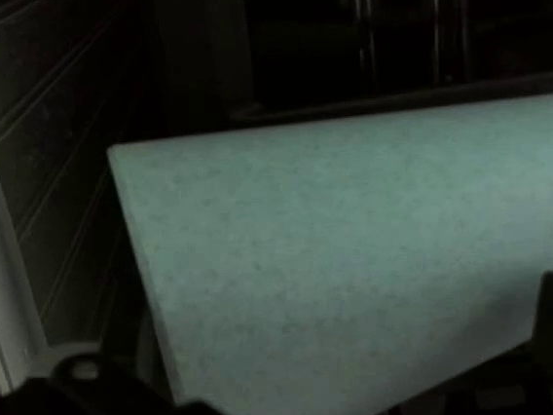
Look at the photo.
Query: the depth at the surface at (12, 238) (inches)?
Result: 10.5
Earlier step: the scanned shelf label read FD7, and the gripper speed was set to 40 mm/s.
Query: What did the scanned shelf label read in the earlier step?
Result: FD7
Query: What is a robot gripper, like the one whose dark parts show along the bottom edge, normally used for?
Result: Grasping and holding objects
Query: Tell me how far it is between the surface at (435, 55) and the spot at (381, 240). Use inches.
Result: 4.7
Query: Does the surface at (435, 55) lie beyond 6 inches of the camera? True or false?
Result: True
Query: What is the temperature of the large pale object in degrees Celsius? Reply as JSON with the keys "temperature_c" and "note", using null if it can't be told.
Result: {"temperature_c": null, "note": "The photo can't show the object's temperature."}
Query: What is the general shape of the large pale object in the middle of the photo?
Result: Flat, with straight edges
